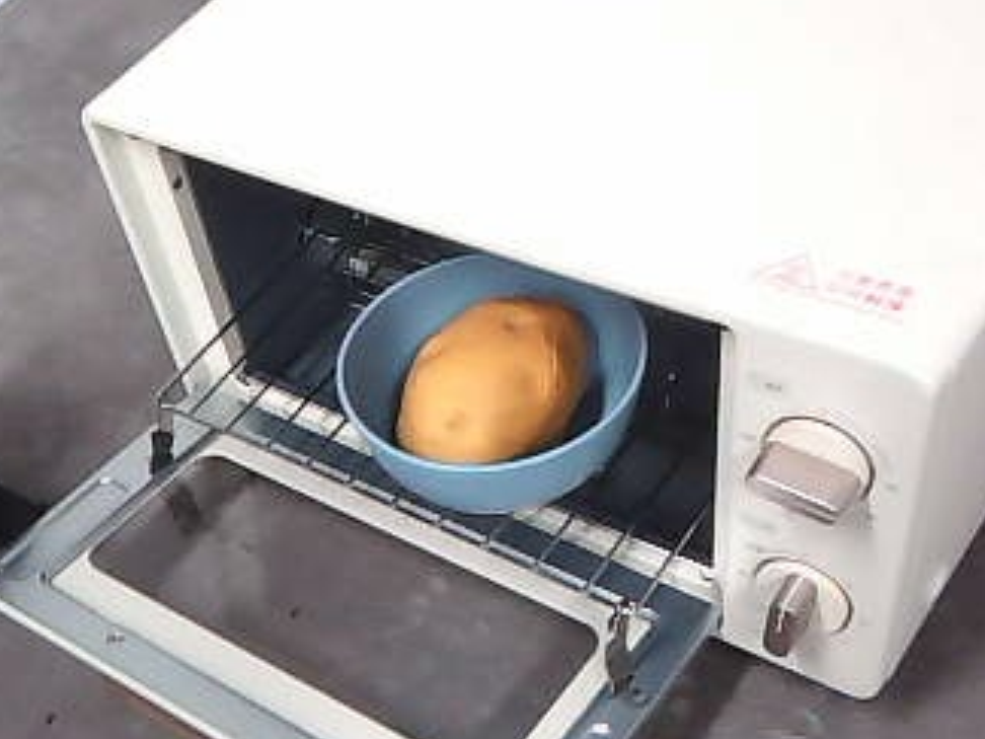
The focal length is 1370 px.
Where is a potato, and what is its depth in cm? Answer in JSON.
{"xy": [500, 378], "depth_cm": 51.3}
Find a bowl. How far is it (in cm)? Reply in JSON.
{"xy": [387, 369], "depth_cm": 55.8}
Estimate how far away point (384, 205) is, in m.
0.493
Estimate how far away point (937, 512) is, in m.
0.475
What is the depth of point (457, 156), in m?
0.501
